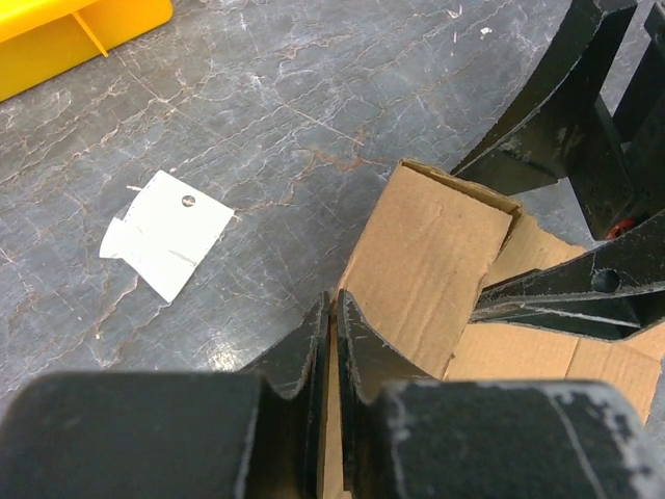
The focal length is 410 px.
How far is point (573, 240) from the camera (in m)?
0.262
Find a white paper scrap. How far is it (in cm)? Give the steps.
Pixel: (171, 224)
Opposite edges: (137, 271), (192, 188)
Span in pixels = sqrt((192 - 137)^2 + (271 - 188)^2) = 100 px
Actual span: about 5.7 cm
Depth = focal length * actual span / span in pixels = 410 * 5.7 / 100 = 23.4 cm
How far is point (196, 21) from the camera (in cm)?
25.8
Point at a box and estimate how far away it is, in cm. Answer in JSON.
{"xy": [442, 238], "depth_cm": 15.7}
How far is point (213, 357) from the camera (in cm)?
23.0
